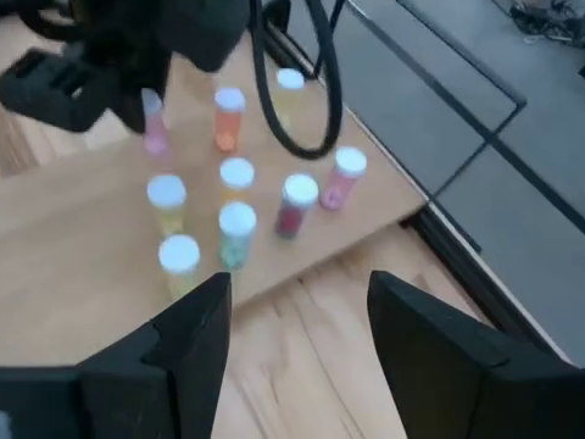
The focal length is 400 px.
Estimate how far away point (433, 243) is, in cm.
42.2
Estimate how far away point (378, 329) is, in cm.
9.6
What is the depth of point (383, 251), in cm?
41.5
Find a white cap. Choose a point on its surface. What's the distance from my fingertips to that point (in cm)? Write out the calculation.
Where the fingertips would meet: pixel (304, 286), depth ~ 10.9 cm
White cap: pixel (179, 250), depth ~ 26.2 cm
Ahead = object depth - fingertip depth = 26.2 - 10.9 = 15.3 cm
Right of the fingertips ~ -6.8 cm
Down from the fingertips ~ 0.2 cm
Total distance = sqrt(ahead**2 + right**2 + down**2) = sqrt(15.3**2 + (-6.8)**2 + 0.2**2) = 16.7 cm
